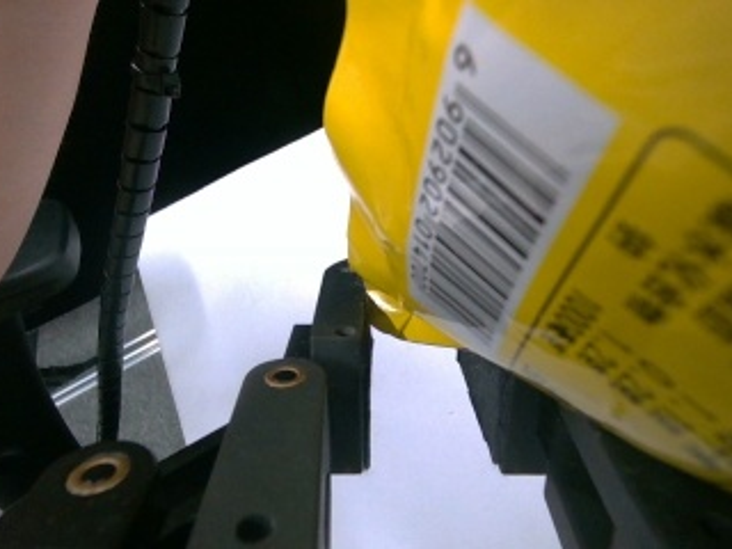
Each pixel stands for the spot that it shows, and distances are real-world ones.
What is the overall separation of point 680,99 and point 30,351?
367 millimetres

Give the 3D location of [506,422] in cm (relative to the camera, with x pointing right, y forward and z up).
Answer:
(2.3, 8.2, -2.5)

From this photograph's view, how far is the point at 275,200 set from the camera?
379 millimetres

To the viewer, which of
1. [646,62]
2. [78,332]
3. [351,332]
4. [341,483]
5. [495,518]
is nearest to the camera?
[646,62]

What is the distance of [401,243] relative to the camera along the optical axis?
89mm

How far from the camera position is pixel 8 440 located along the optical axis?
0.325 m

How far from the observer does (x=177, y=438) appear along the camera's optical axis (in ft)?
3.342

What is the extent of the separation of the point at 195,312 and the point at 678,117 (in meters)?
0.310

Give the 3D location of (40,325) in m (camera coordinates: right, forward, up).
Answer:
(-0.863, 1.328, -0.136)

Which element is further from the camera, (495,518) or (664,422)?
(495,518)

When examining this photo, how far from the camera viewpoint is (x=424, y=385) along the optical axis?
24.4 cm

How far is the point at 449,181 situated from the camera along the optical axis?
0.233 feet

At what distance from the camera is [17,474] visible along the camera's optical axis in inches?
13.33

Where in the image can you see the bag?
(625, 195)

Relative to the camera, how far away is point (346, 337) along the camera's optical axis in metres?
0.086

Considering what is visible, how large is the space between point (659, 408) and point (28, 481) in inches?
16.12

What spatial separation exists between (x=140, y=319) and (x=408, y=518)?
4.101ft

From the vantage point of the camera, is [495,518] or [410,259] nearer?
[410,259]
